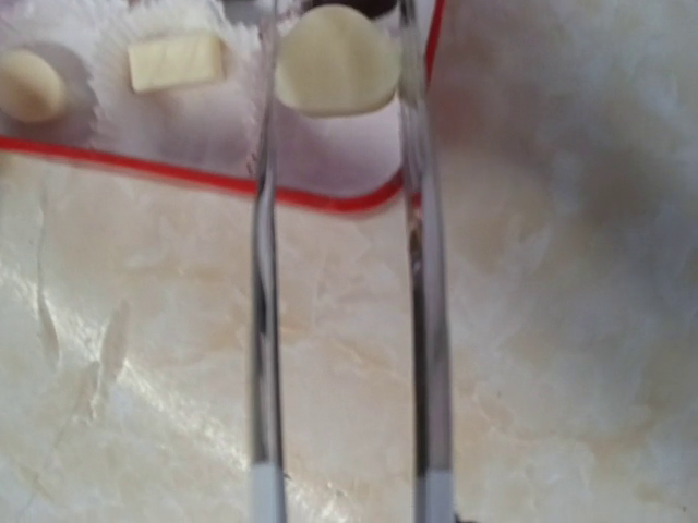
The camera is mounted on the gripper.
From this vantage point, how far off is point column 494, row 45? (in inches) Number only.
8.4
Could you check if point column 363, row 447 is closer to the camera than 20 inches? Yes or no?
yes
Report the depth value at point column 274, row 223. (in inches) Number only.
8.7
Quick check: how far is point column 494, row 45 from point column 351, row 160? (in inches) Number only.
3.0
How far is point column 696, row 246 from me, looking through this camera? (in inches) Number only.
8.3
From the camera, how far is point column 351, row 160? (in inches) Number only.
8.4
What's the z-distance of point column 31, row 427 from the camera? (in inches) Number only.
9.0
